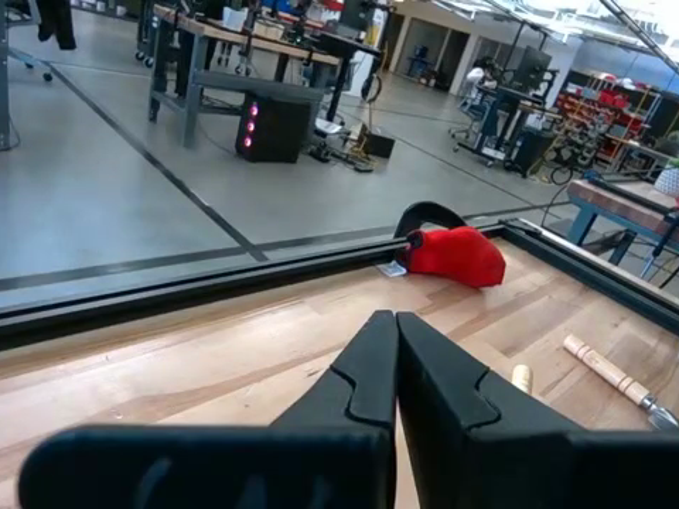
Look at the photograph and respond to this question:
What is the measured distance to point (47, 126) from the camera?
277.4 cm

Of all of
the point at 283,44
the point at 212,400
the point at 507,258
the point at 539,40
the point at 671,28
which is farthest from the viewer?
the point at 539,40

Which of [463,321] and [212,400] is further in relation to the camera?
[463,321]

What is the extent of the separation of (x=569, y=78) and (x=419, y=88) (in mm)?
1391

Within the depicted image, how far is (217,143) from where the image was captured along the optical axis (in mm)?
3217

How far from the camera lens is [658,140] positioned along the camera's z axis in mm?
3822

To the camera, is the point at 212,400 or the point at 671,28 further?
the point at 671,28

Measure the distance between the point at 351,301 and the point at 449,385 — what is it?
15.59 inches

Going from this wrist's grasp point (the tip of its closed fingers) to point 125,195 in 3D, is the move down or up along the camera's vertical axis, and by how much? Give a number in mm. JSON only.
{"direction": "up", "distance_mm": 306}

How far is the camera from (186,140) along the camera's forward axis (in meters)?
3.09

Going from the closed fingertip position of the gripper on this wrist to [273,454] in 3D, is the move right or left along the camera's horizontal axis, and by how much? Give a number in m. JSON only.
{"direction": "left", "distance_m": 0.018}

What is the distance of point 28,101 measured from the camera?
3077mm

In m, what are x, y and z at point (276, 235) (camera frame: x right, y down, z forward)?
(-0.298, -0.090, 2.196)

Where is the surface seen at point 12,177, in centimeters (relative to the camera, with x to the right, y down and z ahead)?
(-149.6, -35.2, 211.2)

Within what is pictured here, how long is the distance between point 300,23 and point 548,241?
8.443 feet

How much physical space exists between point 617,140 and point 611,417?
4.20m

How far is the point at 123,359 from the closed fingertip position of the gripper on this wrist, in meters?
0.27

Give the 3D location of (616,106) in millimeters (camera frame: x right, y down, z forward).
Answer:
(2396, -1280, 3890)

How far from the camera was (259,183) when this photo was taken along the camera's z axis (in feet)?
9.04

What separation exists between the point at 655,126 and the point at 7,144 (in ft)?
15.45

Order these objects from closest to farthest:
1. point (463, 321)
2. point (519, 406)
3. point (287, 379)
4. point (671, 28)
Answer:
point (519, 406)
point (287, 379)
point (463, 321)
point (671, 28)

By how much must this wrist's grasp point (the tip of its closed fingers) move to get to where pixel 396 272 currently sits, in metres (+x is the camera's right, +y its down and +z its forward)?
(0.056, 0.001, 0.437)

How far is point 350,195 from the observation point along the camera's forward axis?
9.663ft

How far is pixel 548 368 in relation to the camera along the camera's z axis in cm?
44.7

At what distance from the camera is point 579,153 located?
406.1 centimetres

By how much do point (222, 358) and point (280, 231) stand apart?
1934 mm

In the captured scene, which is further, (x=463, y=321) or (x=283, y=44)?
(x=283, y=44)
